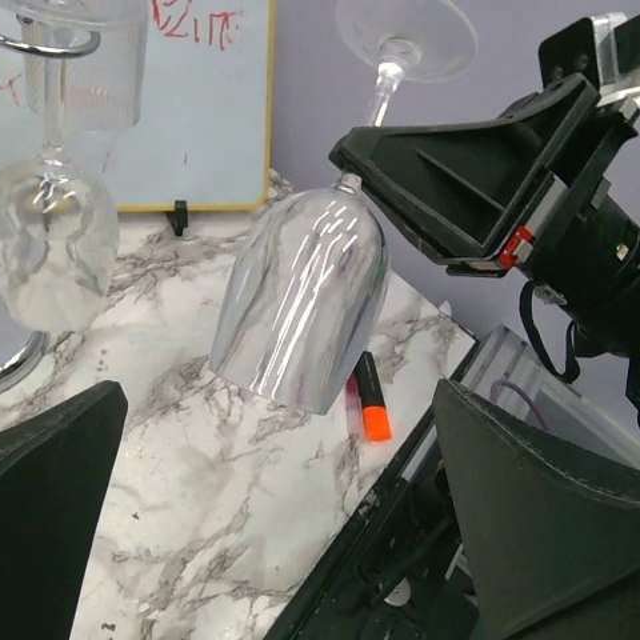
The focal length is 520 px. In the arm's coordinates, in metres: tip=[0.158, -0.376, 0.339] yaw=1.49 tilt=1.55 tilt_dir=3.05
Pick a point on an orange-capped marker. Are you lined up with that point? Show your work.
Orange-capped marker: at (376, 426)
Going straight down, the gripper lands at: (139, 606)
Offset right in the picture ≈ 0.205 m
Offset up in the picture ≈ 0.178 m
Picture right, in the arm's axes = (cos(yaw), sin(yaw)) = (cos(1.49), sin(1.49)) = (0.081, 0.997)
Picture up, in the arm's axes = (-sin(yaw), cos(yaw)) = (-0.997, 0.081)
Move = offset right * picture right + offset up * picture up = 0.205 * (0.081, 0.997) + 0.178 * (-0.997, 0.081) = (-0.161, 0.219) m
Goal = tip + move = (0.158, -0.376) + (-0.161, 0.219) = (-0.003, -0.157) m
Distance to move = sqrt((-0.161)^2 + 0.219^2) = 0.272 m
Lined up (within 0.02 m)? 0.272 >= 0.02, so no
